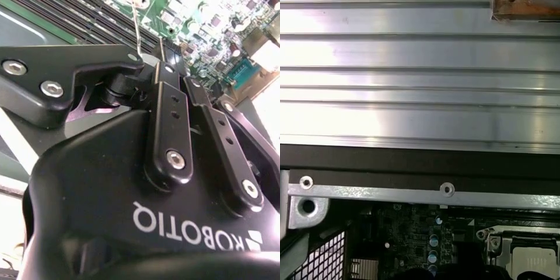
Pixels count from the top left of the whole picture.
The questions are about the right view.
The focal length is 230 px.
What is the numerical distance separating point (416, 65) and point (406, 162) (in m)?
0.204

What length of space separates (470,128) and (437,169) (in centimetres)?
19.3

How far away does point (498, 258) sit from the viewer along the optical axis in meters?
0.206

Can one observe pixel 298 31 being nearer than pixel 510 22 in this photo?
No

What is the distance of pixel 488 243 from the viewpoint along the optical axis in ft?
0.690

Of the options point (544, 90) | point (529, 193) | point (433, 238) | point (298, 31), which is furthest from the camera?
point (298, 31)

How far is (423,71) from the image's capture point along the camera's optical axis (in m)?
0.262

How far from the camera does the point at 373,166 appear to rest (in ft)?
0.267

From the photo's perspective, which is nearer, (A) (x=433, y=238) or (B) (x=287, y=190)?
(B) (x=287, y=190)

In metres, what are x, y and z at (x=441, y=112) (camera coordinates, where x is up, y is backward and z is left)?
(0.032, -0.266, -0.025)

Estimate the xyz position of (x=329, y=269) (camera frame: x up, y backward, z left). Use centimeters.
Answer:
(-9.5, -17.2, 6.6)

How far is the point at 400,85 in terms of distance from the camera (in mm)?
266

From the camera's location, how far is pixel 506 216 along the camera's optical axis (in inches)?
8.31

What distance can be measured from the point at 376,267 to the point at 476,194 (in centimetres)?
16.1

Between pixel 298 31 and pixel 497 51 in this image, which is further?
pixel 298 31

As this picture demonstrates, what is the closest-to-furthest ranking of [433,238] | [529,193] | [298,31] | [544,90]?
[529,193] < [433,238] < [544,90] < [298,31]

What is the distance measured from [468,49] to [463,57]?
0.037ft

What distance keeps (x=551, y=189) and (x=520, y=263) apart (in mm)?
166

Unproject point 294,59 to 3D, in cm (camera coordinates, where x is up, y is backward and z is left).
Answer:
(9.3, -27.8, 14.6)

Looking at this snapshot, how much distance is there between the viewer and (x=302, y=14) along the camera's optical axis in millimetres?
278

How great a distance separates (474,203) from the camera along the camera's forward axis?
0.077 m

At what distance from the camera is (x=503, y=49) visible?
0.822ft

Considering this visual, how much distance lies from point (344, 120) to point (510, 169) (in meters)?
0.238
